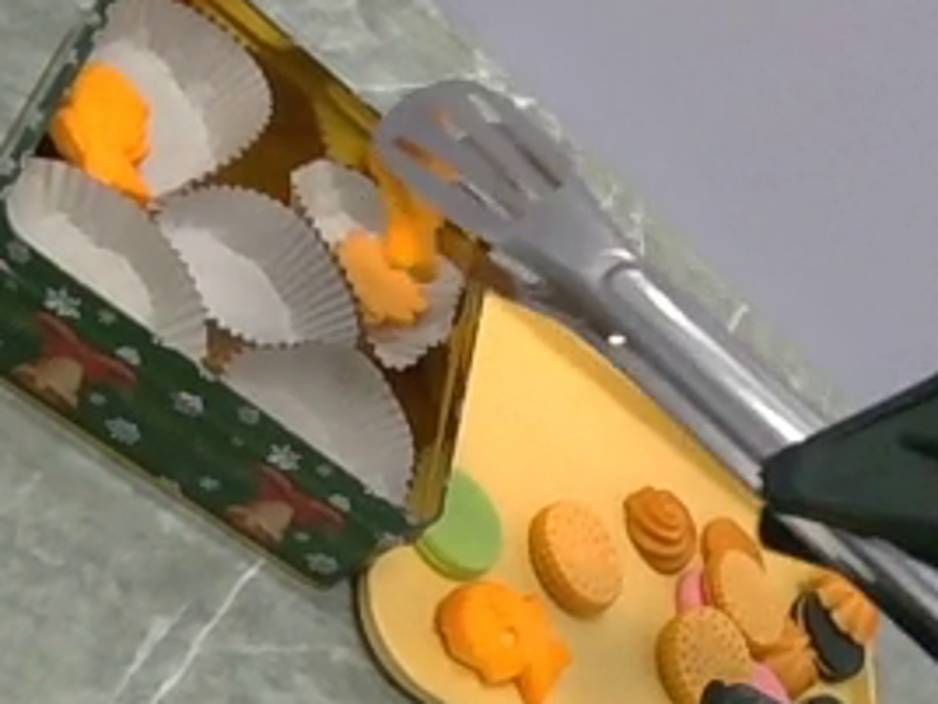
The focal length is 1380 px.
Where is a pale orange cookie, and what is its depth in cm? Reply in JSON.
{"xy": [575, 551], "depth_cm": 56.1}
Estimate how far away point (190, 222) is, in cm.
48.0
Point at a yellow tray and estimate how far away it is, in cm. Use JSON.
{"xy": [558, 422], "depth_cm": 60.7}
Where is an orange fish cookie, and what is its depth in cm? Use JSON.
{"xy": [495, 632], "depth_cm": 50.3}
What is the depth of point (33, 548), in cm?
40.6
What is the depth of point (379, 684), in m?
0.476
